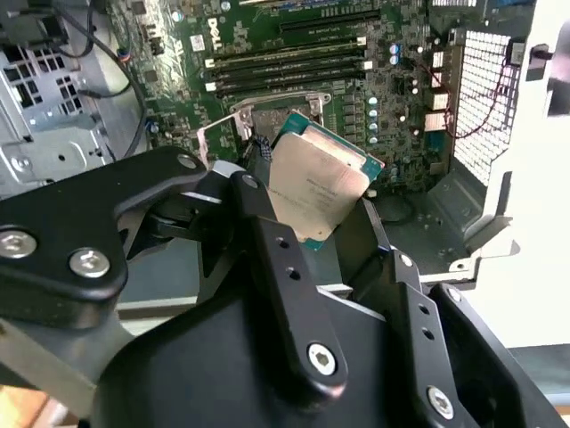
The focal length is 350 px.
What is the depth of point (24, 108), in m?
0.289
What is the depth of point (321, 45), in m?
0.327
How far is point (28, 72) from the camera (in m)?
0.298
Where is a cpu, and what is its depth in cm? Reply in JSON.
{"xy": [316, 183], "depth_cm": 15.1}
